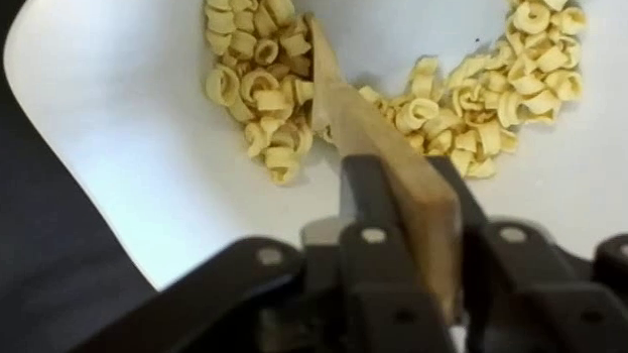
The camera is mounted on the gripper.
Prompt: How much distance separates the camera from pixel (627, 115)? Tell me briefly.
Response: In camera coordinates, pixel (627, 115) has a depth of 37.7 centimeters.

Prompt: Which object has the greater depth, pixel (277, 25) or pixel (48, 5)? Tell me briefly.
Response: Measured from the camera, the farther of pixel (277, 25) and pixel (48, 5) is pixel (277, 25).

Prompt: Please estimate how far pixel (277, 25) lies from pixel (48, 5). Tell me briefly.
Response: The estimated distance from pixel (48, 5) to pixel (277, 25) is 13.5 centimeters.

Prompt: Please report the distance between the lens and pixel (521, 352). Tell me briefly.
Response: Pixel (521, 352) has a depth from the camera of 11.0 centimeters.

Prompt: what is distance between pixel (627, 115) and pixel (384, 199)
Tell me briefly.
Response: Pixel (627, 115) and pixel (384, 199) sit about 27.2 centimeters from each other.

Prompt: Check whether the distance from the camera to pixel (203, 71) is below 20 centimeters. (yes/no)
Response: No.

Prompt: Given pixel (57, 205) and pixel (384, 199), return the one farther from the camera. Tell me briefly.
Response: Between pixel (384, 199) and pixel (57, 205), the one that lies farther from the camera is pixel (57, 205).

